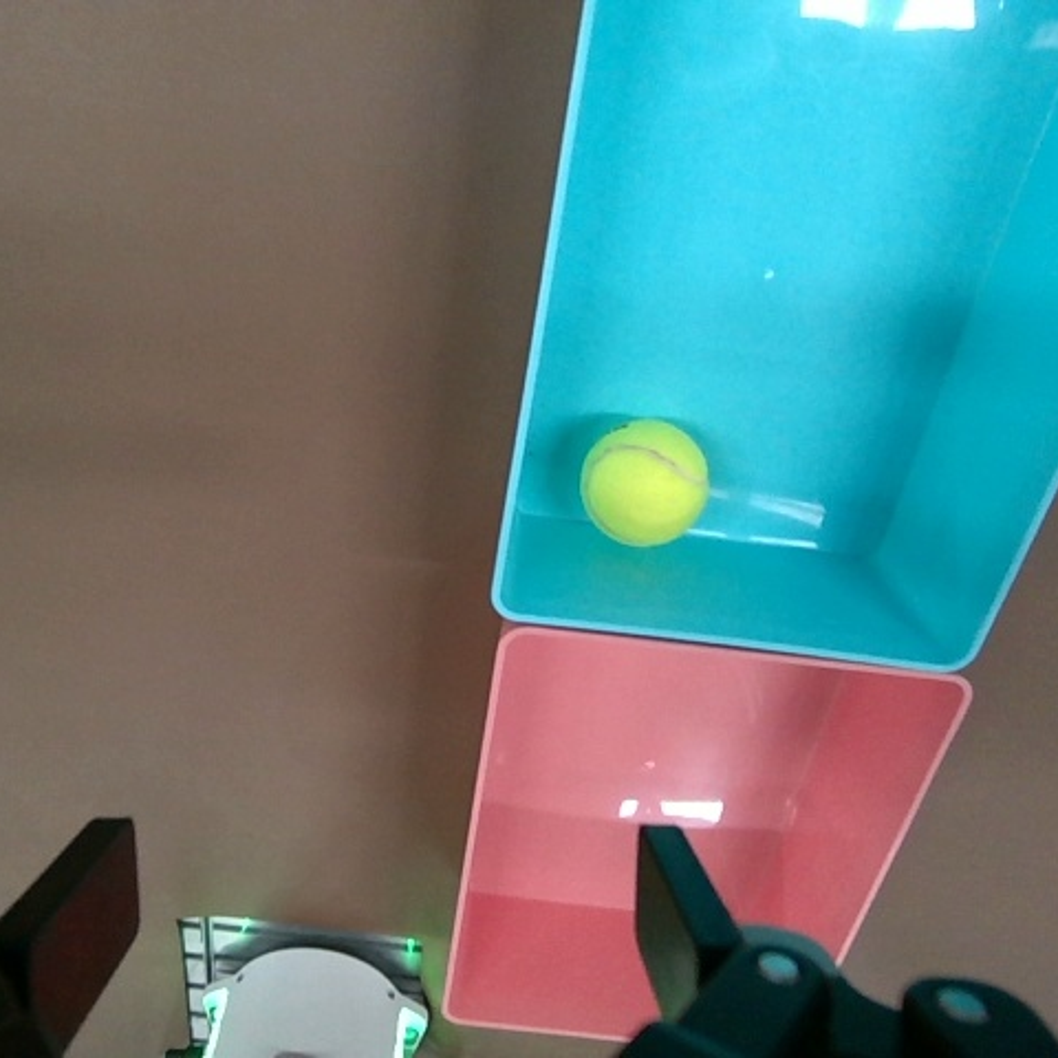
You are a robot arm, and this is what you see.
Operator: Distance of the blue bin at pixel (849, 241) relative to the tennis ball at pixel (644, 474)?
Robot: 15.6 centimeters
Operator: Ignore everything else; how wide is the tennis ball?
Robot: 6.4 centimeters
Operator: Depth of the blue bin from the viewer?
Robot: 42.5 centimeters
